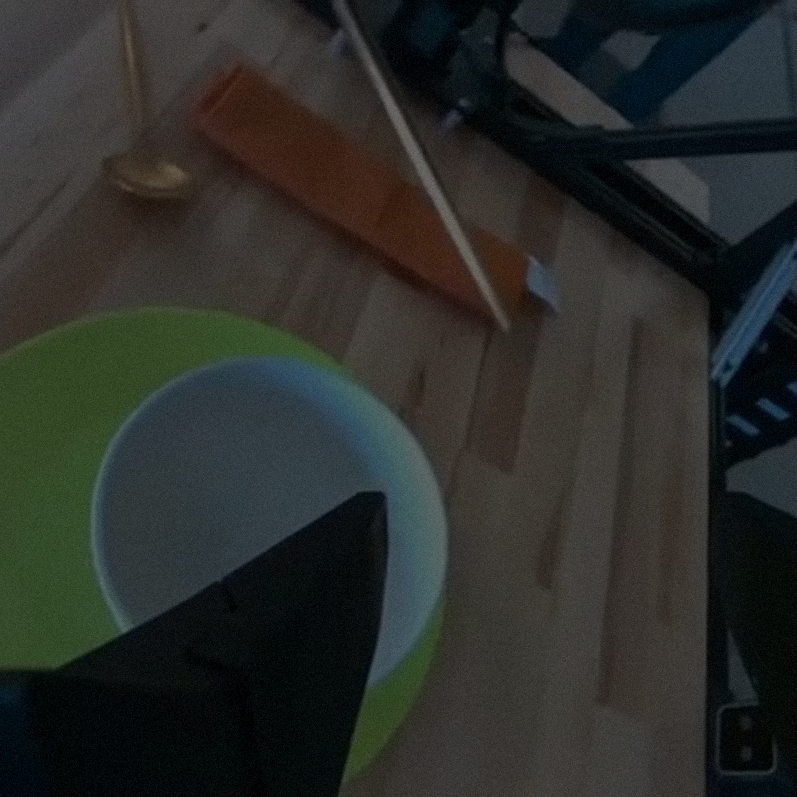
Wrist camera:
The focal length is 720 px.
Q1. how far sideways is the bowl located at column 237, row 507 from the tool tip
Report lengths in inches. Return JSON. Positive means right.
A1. {"right_in": -5.3}

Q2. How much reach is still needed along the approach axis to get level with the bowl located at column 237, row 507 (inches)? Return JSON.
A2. {"answer_in": 8.1}

